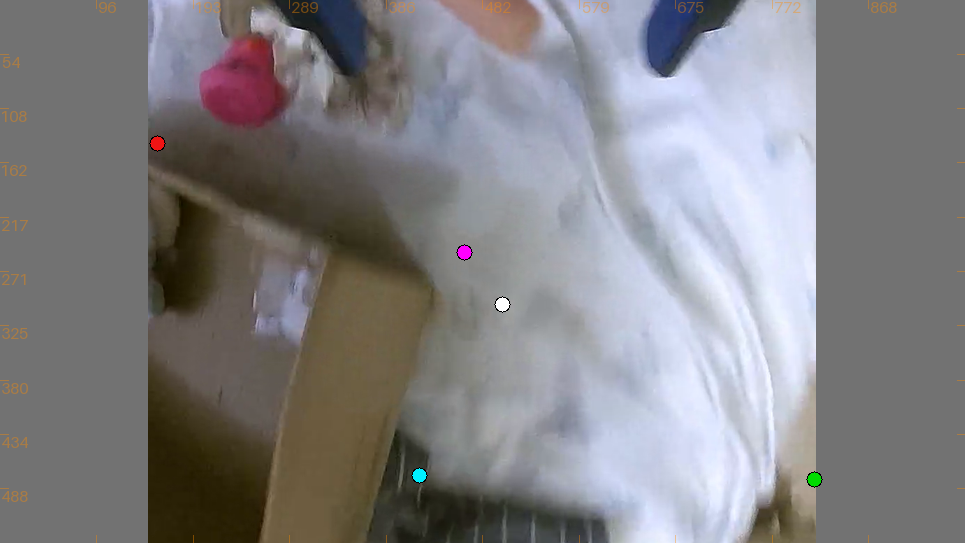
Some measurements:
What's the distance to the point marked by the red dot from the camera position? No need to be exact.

approximately 24 centimeters

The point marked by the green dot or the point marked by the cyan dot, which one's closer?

the point marked by the cyan dot

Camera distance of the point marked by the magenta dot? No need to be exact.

approximately 19 centimeters

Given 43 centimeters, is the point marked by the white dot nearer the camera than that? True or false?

true

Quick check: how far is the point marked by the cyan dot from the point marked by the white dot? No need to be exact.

approximately 12 centimeters

